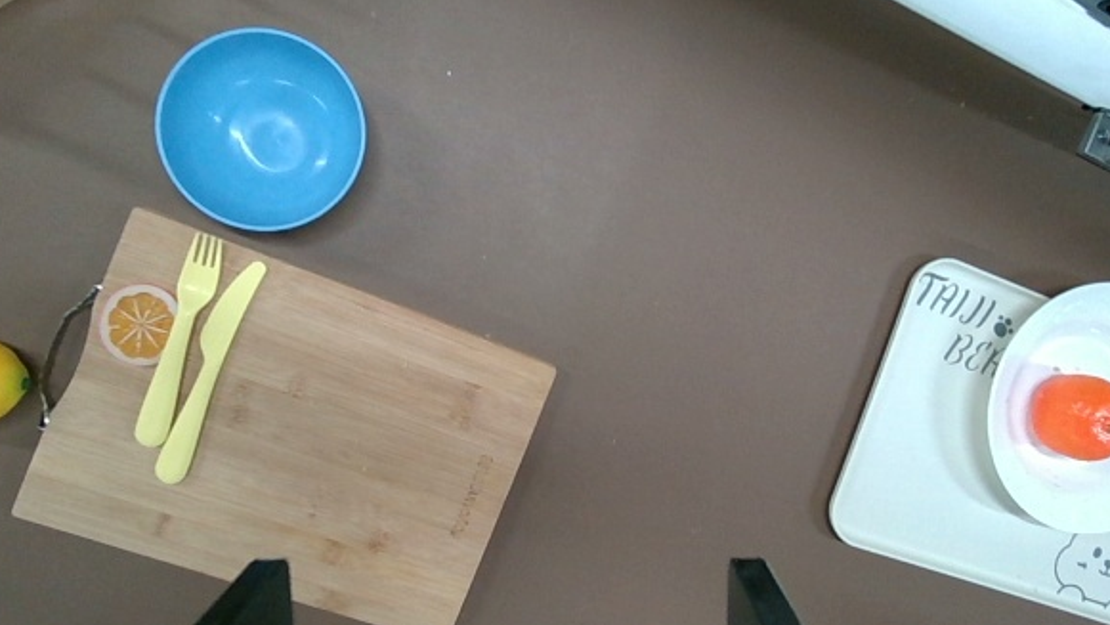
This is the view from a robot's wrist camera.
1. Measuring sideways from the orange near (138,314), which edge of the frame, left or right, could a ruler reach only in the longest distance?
Right.
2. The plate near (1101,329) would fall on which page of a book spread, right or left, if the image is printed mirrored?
Left.
